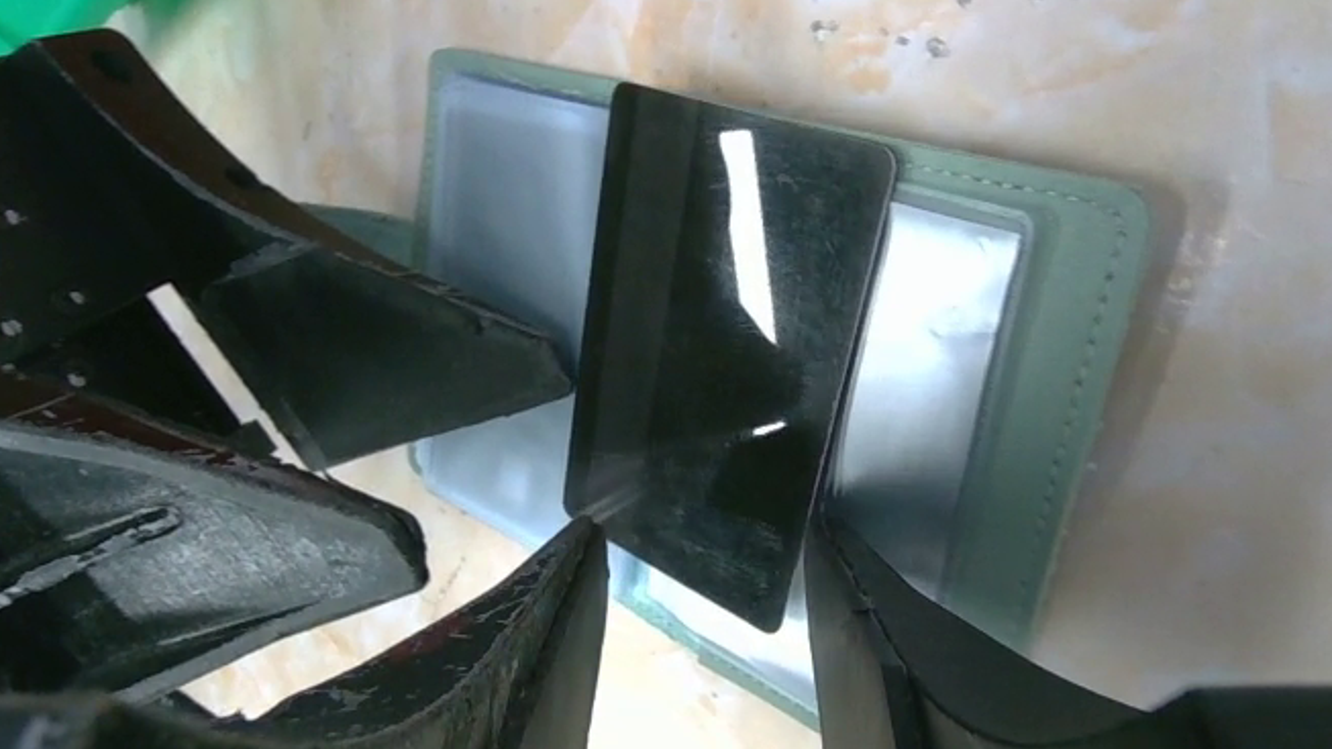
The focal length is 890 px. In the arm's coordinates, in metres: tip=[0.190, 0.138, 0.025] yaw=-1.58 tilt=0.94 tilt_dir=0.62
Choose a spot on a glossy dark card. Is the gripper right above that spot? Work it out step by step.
Glossy dark card: pixel (741, 192)
Where the gripper would land: (751, 518)
Offset right in the image ≈ 0.000 m
Offset up in the image ≈ 0.057 m
Image right, in the arm's axes = (cos(yaw), sin(yaw)) = (cos(-1.58), sin(-1.58)) = (-0.009, -1.000)
Image up, in the arm's axes = (-sin(yaw), cos(yaw)) = (1.000, -0.009)
Move = offset right * image right + offset up * image up = 0.000 * (-0.009, -1.000) + 0.057 * (1.000, -0.009) = (0.057, -0.001) m
New position = tip + move = (0.190, 0.138) + (0.057, -0.001) = (0.247, 0.137) m
Length of the move = sqrt(0.057^2 + (-0.001)^2) = 0.057 m
Lined up (within 0.02 m)? 0.057 >= 0.02, so no
